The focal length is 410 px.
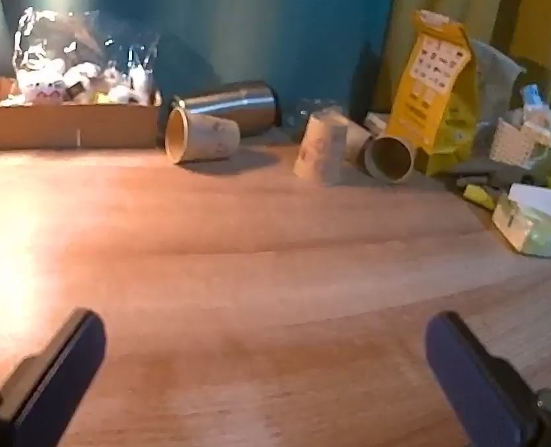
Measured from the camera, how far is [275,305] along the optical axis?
34.0 centimetres

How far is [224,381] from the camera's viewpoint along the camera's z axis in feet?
0.869

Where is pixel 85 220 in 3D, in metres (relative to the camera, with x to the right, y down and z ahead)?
(-0.193, -0.001, 0.379)

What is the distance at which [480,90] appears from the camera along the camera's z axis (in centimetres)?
65.7

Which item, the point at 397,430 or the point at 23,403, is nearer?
the point at 23,403

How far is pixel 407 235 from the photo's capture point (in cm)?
47.8

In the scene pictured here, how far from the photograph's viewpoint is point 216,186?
1.618 feet

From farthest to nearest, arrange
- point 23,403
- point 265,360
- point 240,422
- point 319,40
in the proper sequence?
point 319,40, point 265,360, point 240,422, point 23,403

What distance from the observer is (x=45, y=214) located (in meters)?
0.369

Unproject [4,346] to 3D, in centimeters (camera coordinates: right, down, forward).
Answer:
(-19.4, 9.1, 23.4)

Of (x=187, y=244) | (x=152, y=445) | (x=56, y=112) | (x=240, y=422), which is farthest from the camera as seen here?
(x=56, y=112)

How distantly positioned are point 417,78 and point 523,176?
0.257 m

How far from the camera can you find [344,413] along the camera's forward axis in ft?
0.850

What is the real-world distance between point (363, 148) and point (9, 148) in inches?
20.45

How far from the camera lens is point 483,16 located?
0.700 meters

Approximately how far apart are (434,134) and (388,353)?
1.391 feet

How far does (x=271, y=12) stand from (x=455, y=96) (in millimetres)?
335

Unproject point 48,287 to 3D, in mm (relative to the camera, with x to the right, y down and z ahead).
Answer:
(-187, 55, 294)

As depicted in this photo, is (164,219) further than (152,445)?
Yes

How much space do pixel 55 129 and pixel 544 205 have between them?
0.678 metres

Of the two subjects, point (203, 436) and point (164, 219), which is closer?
point (203, 436)

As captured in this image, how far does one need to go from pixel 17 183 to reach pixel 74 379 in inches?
16.24

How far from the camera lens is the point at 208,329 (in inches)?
11.86
